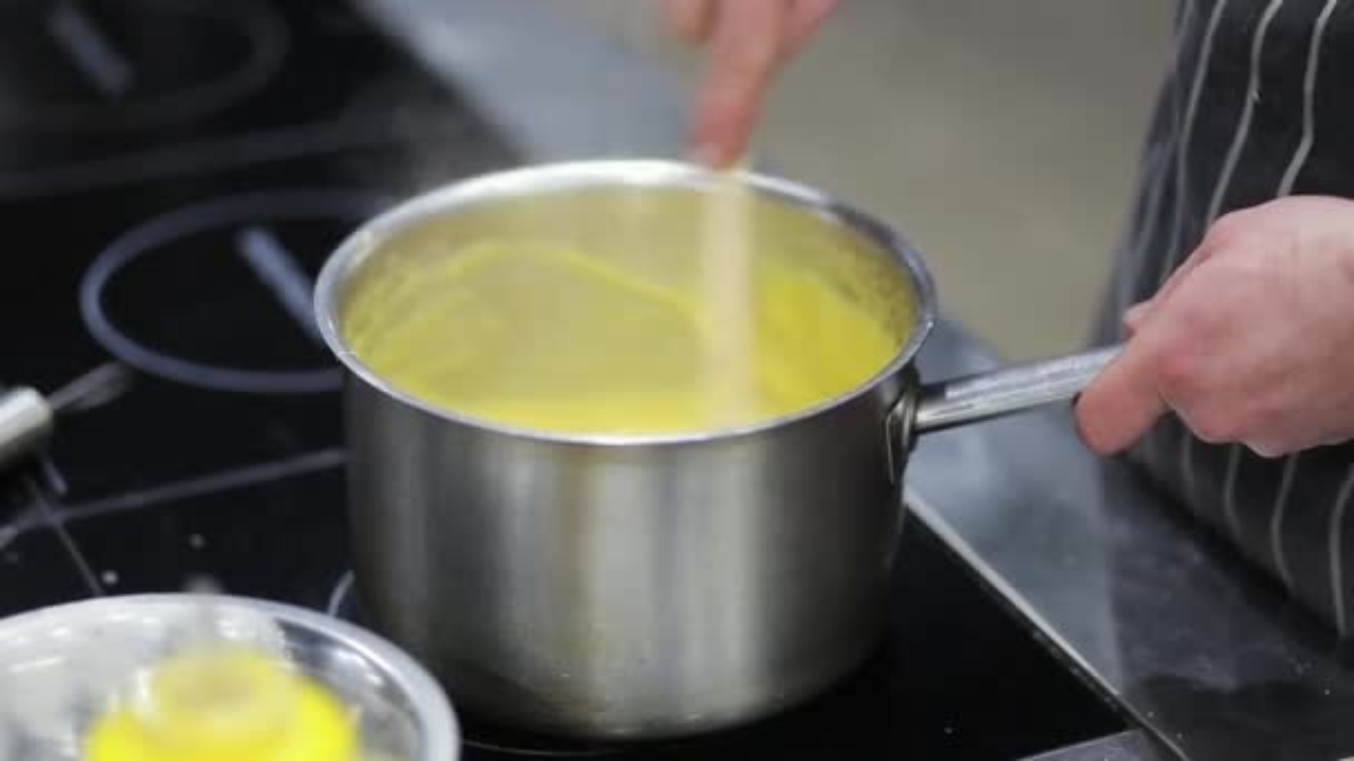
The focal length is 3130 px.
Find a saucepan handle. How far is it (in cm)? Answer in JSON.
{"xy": [989, 397], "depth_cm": 101.1}
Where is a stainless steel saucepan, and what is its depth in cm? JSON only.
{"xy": [644, 515], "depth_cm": 96.7}
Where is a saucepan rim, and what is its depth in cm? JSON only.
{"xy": [613, 176], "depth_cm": 113.4}
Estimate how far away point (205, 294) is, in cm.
134.2
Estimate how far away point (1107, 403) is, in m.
0.991
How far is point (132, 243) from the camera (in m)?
1.393
